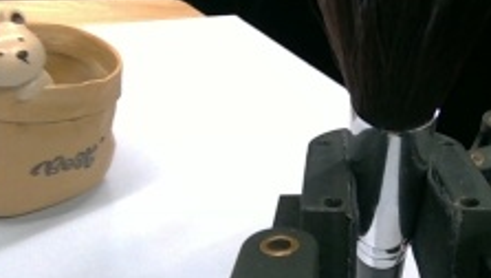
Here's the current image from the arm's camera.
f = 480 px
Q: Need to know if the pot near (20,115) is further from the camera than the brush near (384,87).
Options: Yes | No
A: Yes
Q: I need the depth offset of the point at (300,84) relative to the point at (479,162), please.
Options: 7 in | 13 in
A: 13 in
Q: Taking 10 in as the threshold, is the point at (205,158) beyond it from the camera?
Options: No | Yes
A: Yes
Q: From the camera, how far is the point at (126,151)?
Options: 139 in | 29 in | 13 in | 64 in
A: 13 in
